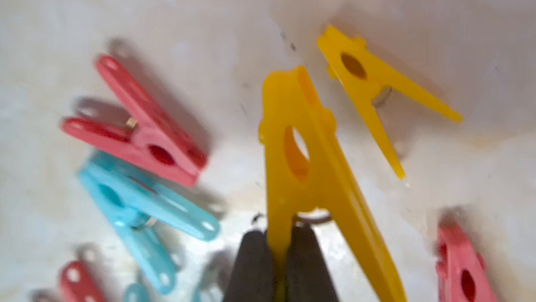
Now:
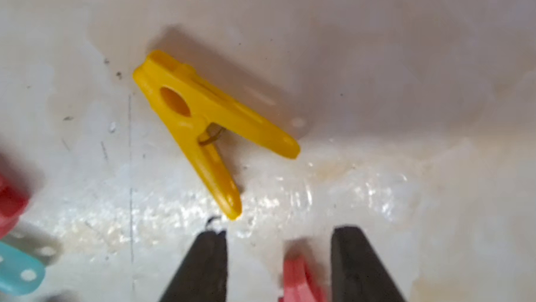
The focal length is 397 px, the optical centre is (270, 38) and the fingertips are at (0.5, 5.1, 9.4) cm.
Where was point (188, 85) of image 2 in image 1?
[365, 51]
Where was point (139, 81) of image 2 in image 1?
[322, 46]
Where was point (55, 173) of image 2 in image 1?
[232, 134]
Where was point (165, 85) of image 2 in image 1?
[345, 50]
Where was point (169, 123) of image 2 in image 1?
[347, 85]
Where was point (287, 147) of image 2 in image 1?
[453, 113]
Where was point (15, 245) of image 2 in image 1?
[192, 200]
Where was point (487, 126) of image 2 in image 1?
out of view
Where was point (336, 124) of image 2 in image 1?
[490, 97]
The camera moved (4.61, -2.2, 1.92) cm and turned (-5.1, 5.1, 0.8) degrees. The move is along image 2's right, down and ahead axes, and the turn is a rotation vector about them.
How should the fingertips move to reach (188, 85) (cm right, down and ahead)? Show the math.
Match in image 1: (365, 51)
Lens distortion: small
Without the rotation = (365, 51) rotated by (5.1, -5.1, -0.8) degrees = (328, 15)
Shift in x = 328 - 188 = 140 px
Pixels from centre = 328 - 270 = 58 px
Depth = (focal length · move right - pixels from centre · move ahead) / shift = (397 · 4.61 - 58 · 1.92) / 140 = (1830.17 - 111.36) / 140 = 1718.81 / 140 = 12.3 cm
Right of the camera = (x - centre x) · depth / focal length = (188 - 270) · 12.3 / 397 = -2.5 cm
Down from the camera = (y - centre y) · depth / focal length = (85 - 38) · 12.3 / 397 = 1.5 cm
Offset = (right, down, depth) - fingertips = (-2.5, 1.5, 12.3) - (0.5, 5.1, 9.4) = (-3.0, -3.6, 2.9) cm
If I closed now, would that point be between the fingertips? no
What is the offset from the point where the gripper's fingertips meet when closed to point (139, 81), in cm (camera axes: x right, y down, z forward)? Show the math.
Match in image 1: (322, 46)
Lens distortion: small
Without the rotation = (322, 46) rotated by (5.1, -5.1, -0.8) degrees = (286, 10)
Shift in x = 286 - 139 = 147 px
Pixels from centre = 286 - 270 = 16 px
Depth = (focal length · move right - pixels from centre · move ahead) / shift = (397 · 4.61 - 16 · 1.92) / 147 = (1830.17 - 30.72) / 147 = 1799.45 / 147 = 12.2 cm
Right of the camera = (x - centre x) · depth / focal length = (139 - 270) · 12.2 / 397 = -4.0 cm
Down from the camera = (y - centre y) · depth / focal length = (81 - 38) · 12.2 / 397 = 1.3 cm
Offset = (right, down, depth) - fingertips = (-4.0, 1.3, 12.2) - (0.5, 5.1, 9.4) = (-4.5, -3.8, 2.8) cm
If I closed now, would that point be between the fingertips? no
